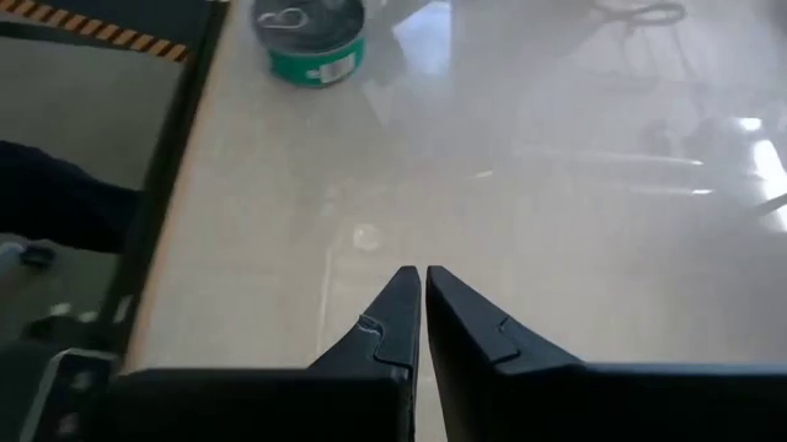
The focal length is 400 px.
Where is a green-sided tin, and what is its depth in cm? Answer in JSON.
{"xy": [309, 39], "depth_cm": 28.8}
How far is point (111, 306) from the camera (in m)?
0.224
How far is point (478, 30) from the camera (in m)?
0.352
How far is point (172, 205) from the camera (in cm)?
25.6
